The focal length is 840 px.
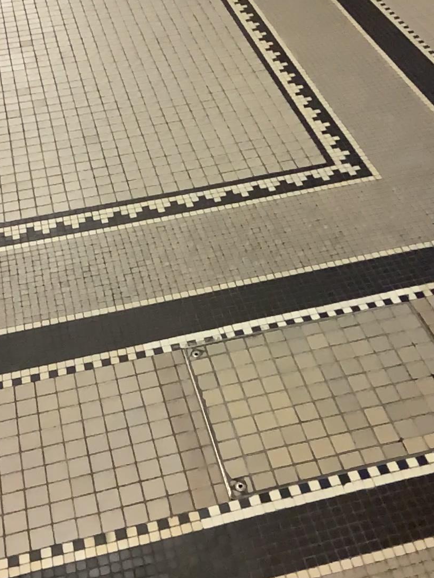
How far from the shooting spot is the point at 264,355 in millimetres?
1905

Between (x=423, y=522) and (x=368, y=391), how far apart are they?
31cm

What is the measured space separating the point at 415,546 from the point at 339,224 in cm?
92

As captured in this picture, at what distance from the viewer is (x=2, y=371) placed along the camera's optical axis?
1.88 m

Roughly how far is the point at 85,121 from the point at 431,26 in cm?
134

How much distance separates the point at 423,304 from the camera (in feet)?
6.57

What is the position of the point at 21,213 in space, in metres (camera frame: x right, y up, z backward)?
(-0.54, 0.21, -2.30)

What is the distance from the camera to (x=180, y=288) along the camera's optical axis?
207 cm

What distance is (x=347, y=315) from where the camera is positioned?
6.51 feet

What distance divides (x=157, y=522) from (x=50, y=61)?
187 centimetres

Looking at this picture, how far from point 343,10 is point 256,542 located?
2224mm

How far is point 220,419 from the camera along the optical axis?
1.78 m

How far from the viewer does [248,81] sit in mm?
2786

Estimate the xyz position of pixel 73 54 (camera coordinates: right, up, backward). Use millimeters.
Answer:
(-515, 845, -2953)

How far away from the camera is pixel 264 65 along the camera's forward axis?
2852mm

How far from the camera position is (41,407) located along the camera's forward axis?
5.95ft

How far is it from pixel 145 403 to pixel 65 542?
345 mm

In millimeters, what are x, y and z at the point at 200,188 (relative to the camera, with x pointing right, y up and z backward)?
(-46, 283, -2365)
